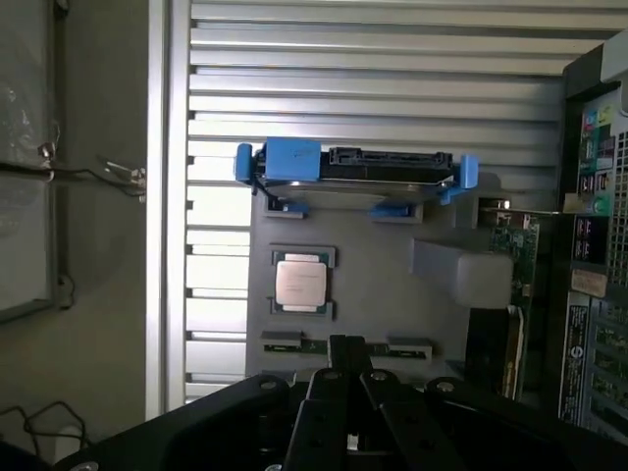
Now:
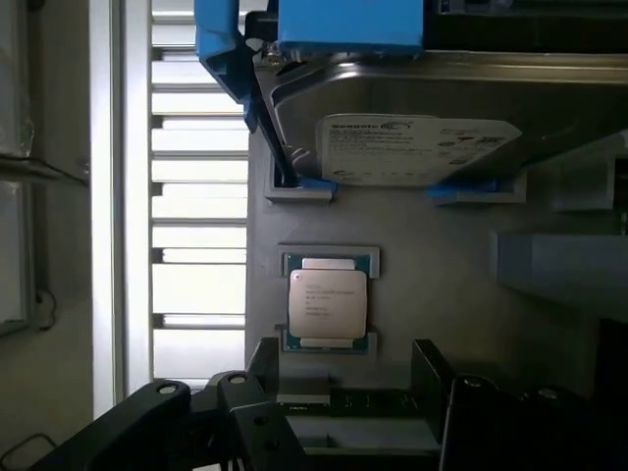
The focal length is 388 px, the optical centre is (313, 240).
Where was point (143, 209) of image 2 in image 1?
[181, 217]
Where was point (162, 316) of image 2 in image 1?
[192, 289]
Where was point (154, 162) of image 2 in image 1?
[189, 187]
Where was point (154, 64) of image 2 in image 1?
[190, 121]
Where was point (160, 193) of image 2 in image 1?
[191, 208]
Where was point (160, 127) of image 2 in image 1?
[194, 162]
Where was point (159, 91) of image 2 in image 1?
[193, 140]
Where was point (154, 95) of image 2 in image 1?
[190, 142]
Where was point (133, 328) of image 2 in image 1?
[173, 297]
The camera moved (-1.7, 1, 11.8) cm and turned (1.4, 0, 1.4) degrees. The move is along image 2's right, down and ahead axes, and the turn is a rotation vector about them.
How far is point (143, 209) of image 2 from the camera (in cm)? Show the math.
In image 1: (181, 217)
Lens distortion: small
Corrected for the turn = (181, 217) rotated by (-1.4, 0, -1.4) degrees = (181, 230)
Disparity in x = 181 - 143 = 38 px
Pixels from centre = 181 - 313 = -132 px
Depth = (focal length * move right - pixels from centre * move ahead) / disparity = (388 * (-1.7) - (-132) * 11.8) / 38 = (-659.6 - (-1557.6)) / 38 = 898 / 38 = 23.6 cm
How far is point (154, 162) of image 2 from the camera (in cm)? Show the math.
In image 1: (189, 187)
Lens distortion: small
Corrected for the turn = (189, 187) rotated by (-1.4, 0, -1.4) degrees = (188, 200)
Disparity in y = 200 - 162 = 38 px
Pixels from centre = 200 - 240 = -40 px
Depth = (focal length * move down - pixels from centre * move ahead) / disparity = (388 * 1 - (-40) * 11.8) / 38 = (388 - (-472)) / 38 = 860 / 38 = 22.6 cm
